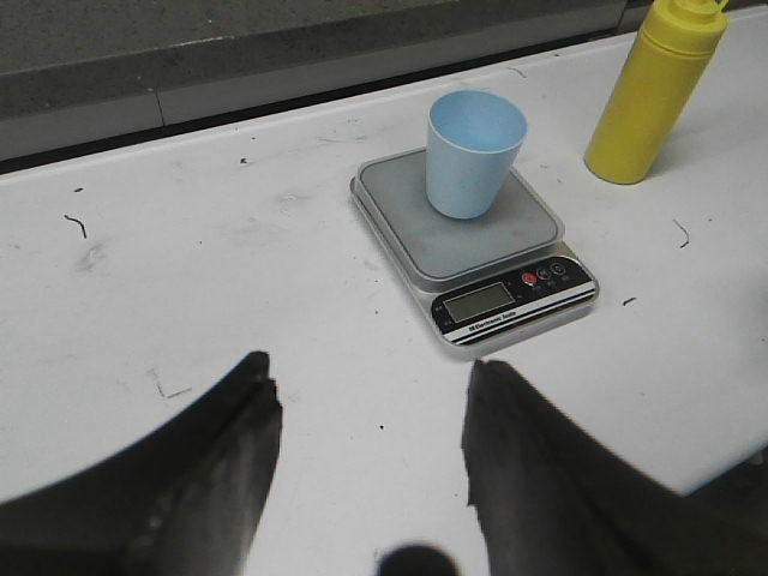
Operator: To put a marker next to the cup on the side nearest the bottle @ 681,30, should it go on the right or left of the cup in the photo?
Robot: right
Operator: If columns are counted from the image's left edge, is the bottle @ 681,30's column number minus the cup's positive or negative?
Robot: positive
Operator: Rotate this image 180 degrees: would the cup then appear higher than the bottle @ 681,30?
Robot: yes
